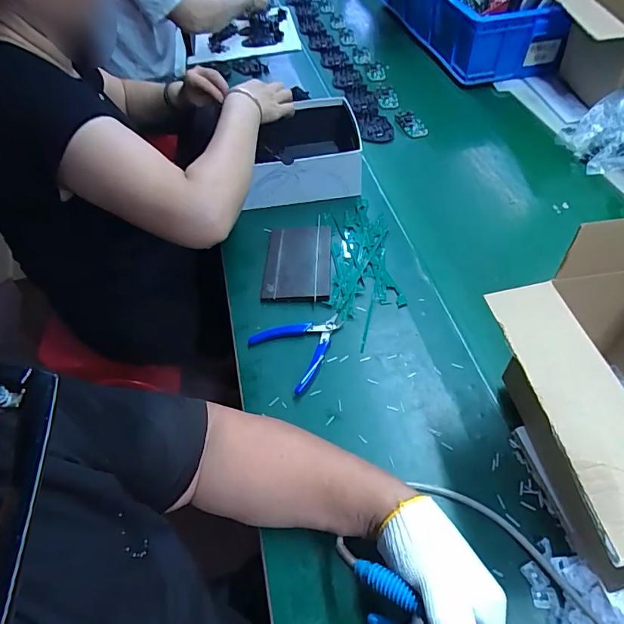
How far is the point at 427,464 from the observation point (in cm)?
48.1

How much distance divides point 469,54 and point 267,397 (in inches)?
36.59

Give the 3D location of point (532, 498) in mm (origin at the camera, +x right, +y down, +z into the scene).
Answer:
(228, 194, 451)

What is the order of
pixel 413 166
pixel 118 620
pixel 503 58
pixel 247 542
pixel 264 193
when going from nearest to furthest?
pixel 118 620
pixel 247 542
pixel 264 193
pixel 413 166
pixel 503 58

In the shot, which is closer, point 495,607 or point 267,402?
point 495,607

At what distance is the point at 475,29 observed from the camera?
3.062 feet

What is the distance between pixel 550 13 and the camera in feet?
2.985

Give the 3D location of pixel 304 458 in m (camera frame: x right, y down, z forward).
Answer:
(-0.007, 0.139, 0.412)

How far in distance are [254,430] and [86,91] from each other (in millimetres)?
474

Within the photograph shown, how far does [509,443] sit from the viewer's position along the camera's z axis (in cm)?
48.7

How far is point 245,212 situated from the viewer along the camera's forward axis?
74.1 centimetres

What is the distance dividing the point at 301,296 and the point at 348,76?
683mm

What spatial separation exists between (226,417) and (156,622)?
19.1 centimetres

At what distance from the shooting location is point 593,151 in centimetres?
80.4

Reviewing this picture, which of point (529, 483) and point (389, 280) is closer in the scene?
point (529, 483)

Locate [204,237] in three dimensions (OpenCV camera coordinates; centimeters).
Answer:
(-13.2, -9.1, 53.3)

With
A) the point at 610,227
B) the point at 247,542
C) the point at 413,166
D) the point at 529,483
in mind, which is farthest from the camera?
the point at 413,166

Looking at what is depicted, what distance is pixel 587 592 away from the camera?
1.271ft

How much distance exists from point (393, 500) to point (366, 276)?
0.343 meters

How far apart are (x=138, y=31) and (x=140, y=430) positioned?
42.91 inches

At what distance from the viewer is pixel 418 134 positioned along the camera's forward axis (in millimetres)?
885

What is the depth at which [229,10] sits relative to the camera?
1.112 m
